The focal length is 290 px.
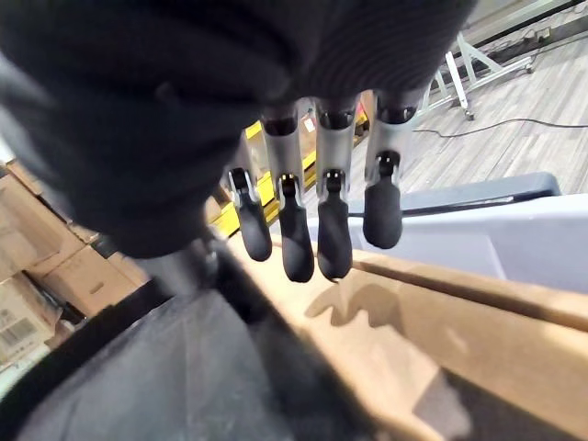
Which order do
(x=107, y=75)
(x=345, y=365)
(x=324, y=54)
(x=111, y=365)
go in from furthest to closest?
(x=111, y=365) → (x=345, y=365) → (x=324, y=54) → (x=107, y=75)

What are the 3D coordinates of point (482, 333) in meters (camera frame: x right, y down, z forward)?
(0.061, 0.030, 0.087)

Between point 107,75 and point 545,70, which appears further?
point 545,70

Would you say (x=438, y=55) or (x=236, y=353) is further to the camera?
(x=236, y=353)

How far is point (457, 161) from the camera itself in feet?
3.869

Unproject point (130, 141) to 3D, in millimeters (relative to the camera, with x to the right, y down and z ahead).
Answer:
(-29, -18, 56)

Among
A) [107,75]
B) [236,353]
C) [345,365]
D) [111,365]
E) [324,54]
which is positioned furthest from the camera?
[111,365]

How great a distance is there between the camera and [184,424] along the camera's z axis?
112 millimetres

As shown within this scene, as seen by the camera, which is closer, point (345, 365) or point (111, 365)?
point (345, 365)

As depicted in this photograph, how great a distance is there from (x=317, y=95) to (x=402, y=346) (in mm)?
83

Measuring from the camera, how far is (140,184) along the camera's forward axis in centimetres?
6.5

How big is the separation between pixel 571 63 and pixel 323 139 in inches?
81.62

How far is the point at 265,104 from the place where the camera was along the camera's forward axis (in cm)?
7.1

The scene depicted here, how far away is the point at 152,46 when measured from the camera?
4.6 centimetres

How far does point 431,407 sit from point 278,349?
0.183 feet

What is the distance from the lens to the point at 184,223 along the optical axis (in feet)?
0.273

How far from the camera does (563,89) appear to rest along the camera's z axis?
1.226 metres

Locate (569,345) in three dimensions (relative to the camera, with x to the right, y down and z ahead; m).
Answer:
(0.077, 0.030, 0.076)

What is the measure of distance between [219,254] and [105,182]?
4.59 inches

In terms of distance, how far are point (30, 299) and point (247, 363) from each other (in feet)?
4.587

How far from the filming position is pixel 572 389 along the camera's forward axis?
0.223 feet

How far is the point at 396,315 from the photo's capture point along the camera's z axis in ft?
0.348

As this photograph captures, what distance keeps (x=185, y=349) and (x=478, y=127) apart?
63.46 inches
